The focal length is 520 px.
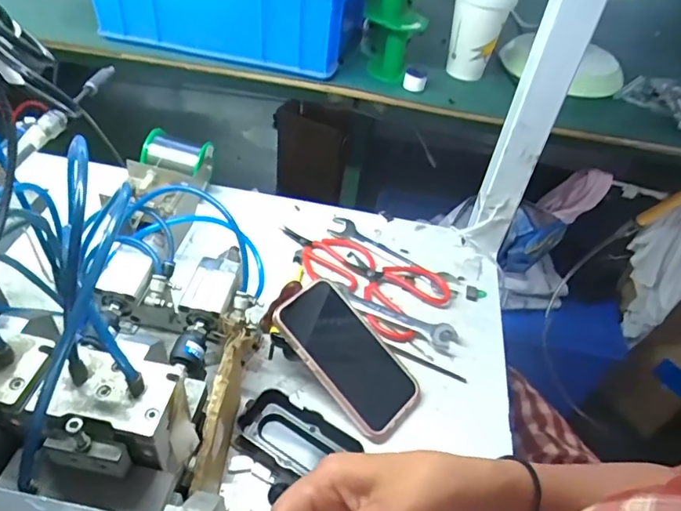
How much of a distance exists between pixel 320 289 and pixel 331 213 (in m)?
0.197

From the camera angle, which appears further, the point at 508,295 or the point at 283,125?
the point at 283,125

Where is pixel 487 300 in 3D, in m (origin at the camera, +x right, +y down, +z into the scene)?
(0.172, 0.053, 0.611)

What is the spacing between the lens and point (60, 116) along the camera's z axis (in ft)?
1.787

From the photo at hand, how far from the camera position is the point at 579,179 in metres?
0.874

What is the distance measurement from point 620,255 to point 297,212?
0.672 metres

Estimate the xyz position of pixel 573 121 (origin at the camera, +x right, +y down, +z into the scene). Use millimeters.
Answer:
(307, -177, 687)

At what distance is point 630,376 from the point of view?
1.185 metres

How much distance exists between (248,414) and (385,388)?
0.131m

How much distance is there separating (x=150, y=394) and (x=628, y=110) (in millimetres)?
714

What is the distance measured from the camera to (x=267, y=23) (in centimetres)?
61.1

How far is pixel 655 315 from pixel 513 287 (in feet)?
0.836

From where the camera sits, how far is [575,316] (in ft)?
3.545

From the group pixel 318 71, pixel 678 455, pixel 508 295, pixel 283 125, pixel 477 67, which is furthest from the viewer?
pixel 283 125

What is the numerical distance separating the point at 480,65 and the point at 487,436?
48.2cm

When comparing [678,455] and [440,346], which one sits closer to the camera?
[440,346]

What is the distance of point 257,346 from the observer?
52.6cm

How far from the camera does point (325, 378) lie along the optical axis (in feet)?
1.560

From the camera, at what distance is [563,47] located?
48.4 cm

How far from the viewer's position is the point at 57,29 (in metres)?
1.563

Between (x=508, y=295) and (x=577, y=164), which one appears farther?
(x=508, y=295)

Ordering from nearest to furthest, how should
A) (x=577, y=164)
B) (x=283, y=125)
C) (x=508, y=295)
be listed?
(x=577, y=164)
(x=508, y=295)
(x=283, y=125)

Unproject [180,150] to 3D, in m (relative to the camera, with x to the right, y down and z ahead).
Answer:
(-0.199, -0.130, 0.638)
